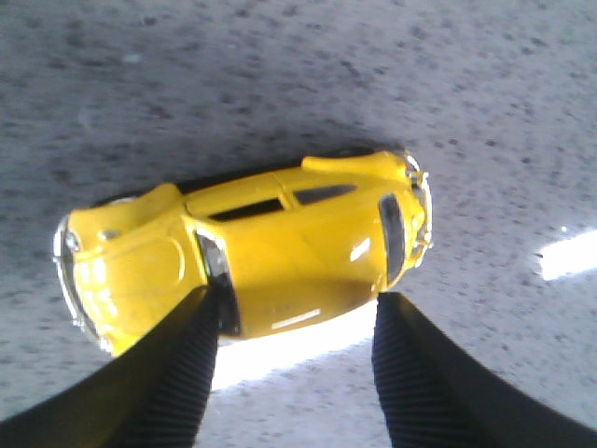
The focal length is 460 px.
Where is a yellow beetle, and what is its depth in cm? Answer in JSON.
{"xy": [301, 243], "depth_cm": 11.3}
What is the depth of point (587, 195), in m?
0.17
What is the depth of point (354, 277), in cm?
11.9
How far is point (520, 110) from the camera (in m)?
0.15
